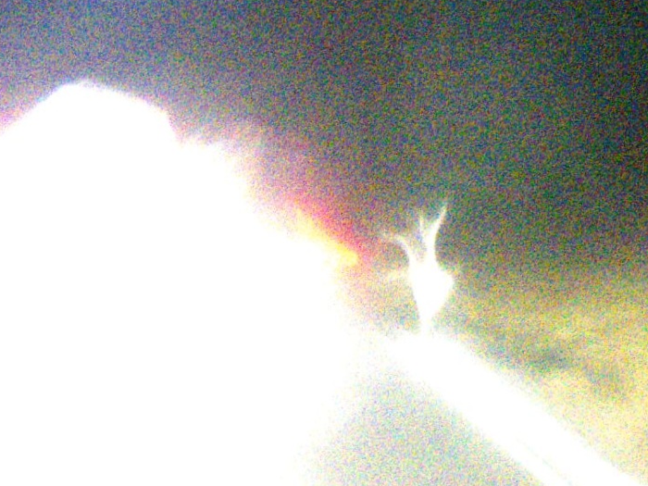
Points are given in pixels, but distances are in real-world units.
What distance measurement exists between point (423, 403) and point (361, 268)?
13549mm

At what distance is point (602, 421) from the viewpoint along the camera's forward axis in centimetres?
1016

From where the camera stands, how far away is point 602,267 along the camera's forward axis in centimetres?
2075

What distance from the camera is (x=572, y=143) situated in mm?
31311

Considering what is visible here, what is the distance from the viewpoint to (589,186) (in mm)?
26117

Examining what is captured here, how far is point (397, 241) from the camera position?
2371 centimetres

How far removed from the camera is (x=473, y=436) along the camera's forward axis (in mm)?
11519

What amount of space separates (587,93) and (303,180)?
12.0 m

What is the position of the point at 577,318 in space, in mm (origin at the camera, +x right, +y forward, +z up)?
(2991, 17733, -855)

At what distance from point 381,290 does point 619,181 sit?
15.0ft

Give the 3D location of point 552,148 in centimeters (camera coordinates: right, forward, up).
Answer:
(479, 3144, 189)

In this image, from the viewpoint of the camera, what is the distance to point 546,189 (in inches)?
1265

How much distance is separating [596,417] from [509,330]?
970cm

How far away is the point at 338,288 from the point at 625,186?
17.4 ft

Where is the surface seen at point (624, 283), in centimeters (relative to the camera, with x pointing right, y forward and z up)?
(382, 1911, -49)

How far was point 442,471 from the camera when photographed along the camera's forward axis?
958 centimetres

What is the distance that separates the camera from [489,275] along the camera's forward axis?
2787 centimetres
